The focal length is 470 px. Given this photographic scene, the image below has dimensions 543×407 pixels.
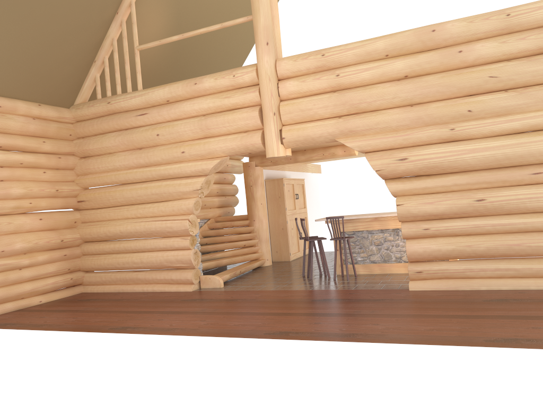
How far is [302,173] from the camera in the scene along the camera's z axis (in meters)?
16.9

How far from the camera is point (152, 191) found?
10.4m

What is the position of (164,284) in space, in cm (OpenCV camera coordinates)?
(-234, 178, 1031)

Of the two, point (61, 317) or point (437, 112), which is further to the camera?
point (61, 317)

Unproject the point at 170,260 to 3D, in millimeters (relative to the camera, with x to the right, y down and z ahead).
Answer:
(-2177, 1228, 10134)

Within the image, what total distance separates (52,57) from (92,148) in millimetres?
2113

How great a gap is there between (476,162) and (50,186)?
28.7ft

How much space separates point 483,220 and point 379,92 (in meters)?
2.78

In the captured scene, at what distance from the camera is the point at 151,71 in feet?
41.7

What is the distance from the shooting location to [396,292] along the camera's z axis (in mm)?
8045

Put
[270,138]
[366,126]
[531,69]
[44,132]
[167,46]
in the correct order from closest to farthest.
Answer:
1. [531,69]
2. [366,126]
3. [270,138]
4. [44,132]
5. [167,46]

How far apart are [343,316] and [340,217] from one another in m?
3.18

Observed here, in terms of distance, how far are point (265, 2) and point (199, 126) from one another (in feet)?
9.05

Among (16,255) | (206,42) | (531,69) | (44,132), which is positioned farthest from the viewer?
(206,42)

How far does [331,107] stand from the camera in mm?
8644

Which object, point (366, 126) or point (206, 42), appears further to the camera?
point (206, 42)

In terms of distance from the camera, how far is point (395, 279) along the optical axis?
922 cm

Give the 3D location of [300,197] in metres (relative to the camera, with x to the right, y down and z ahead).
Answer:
(0.91, -0.18, 14.81)

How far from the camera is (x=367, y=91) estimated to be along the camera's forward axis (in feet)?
27.4

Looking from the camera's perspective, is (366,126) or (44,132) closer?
(366,126)

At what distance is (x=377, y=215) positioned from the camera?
9875mm

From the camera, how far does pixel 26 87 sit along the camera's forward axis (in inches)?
394

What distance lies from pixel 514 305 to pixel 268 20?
21.4ft
